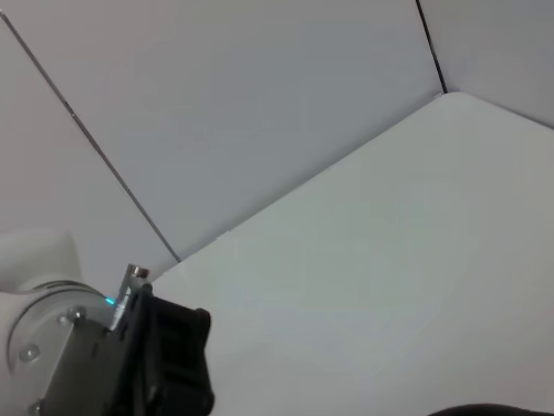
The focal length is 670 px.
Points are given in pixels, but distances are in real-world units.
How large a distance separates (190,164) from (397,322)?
31.5cm

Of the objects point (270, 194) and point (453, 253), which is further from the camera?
point (270, 194)

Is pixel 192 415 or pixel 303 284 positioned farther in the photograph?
pixel 303 284

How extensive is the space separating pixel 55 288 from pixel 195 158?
46.5cm

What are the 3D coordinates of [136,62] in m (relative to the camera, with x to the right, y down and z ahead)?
(-0.145, -0.151, 0.708)

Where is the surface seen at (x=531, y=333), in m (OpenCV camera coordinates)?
(0.200, 0.099, 0.519)

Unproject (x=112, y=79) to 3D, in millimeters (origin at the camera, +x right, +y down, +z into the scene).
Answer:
(-169, -133, 706)

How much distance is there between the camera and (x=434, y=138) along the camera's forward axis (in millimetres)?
782

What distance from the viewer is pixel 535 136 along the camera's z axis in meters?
0.707

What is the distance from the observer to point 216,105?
75.7 centimetres

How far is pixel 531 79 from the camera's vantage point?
27.23 inches

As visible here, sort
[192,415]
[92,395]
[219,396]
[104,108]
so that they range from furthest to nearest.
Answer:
[104,108], [219,396], [92,395], [192,415]

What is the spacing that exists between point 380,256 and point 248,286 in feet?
0.487

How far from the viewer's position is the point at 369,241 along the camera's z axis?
0.687 metres

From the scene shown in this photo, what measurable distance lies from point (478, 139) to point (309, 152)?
0.202 meters

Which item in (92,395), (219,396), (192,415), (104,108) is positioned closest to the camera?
(192,415)

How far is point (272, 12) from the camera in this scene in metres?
0.740

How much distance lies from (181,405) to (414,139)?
0.671 metres

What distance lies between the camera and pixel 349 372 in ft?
1.852

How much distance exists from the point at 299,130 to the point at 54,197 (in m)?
0.286

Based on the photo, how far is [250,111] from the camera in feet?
2.540

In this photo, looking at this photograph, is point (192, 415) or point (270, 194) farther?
point (270, 194)

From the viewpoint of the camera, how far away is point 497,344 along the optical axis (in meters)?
0.525
